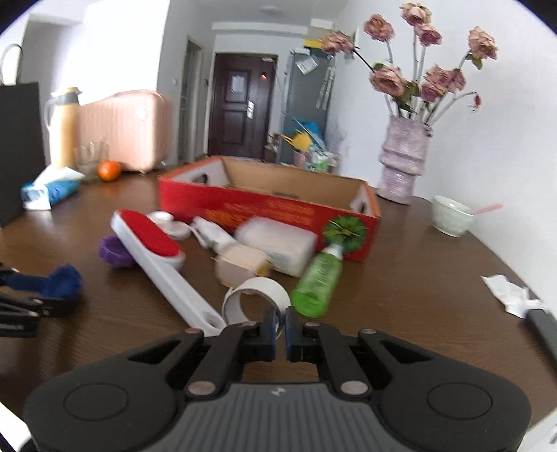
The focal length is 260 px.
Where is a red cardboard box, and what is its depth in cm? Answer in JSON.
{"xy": [225, 190], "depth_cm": 34.7}
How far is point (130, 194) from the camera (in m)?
0.50
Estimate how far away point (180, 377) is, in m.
0.07
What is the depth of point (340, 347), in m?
0.08
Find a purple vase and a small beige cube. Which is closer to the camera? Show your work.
Purple vase: at (403, 156), depth ≈ 60.8 cm
Small beige cube: at (242, 263), depth ≈ 26.3 cm
Compare the depths: 26.3 < 60.8
Answer: small beige cube
